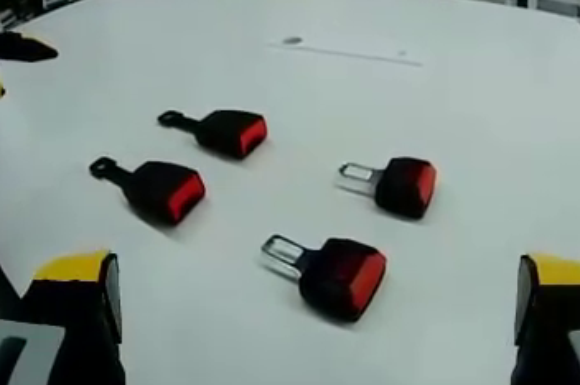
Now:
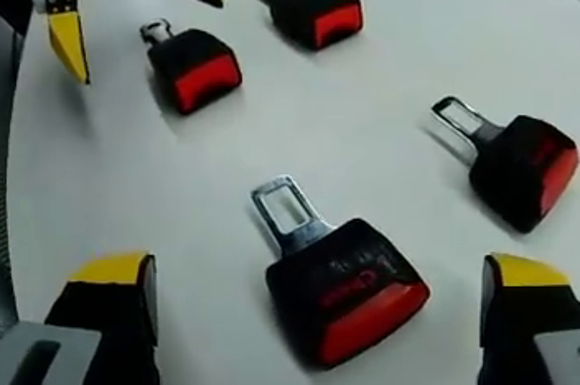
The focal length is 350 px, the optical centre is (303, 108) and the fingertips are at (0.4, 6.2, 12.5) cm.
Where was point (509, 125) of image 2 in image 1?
[387, 166]
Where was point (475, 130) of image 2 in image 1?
[369, 176]
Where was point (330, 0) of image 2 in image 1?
[242, 120]
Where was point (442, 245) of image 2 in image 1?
[379, 237]
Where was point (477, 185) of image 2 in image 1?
[381, 204]
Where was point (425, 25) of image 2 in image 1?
[307, 120]
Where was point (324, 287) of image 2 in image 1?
[335, 271]
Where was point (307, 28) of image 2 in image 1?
[234, 144]
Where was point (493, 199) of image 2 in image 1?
[394, 208]
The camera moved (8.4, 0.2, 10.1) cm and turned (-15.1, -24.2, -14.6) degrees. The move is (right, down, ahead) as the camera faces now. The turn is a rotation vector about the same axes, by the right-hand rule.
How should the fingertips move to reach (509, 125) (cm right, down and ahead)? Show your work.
In image 1: (387, 166)
Lens distortion: too large to triangulate
Estimated depth ≈ 16.6 cm
Right of the camera ≈ 11.2 cm
Down from the camera ≈ 0.9 cm
From the fingertips = (right, down, depth) − fingertips = (11.2, 0.9, 16.6) − (0.4, 6.2, 12.5) = (10.8, -5.3, 4.1) cm
Is that point where the fingertips would close? no
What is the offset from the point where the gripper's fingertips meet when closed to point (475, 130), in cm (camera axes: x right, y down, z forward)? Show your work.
In image 1: (369, 176)
Lens distortion: too large to triangulate
Estimated depth ≈ 18.7 cm
Right of the camera ≈ 10.0 cm
Down from the camera ≈ 1.3 cm
From the fingertips = (right, down, depth) − fingertips = (10.0, 1.3, 18.7) − (0.4, 6.2, 12.5) = (9.6, -4.9, 6.2) cm
Is that point where the fingertips would close? no
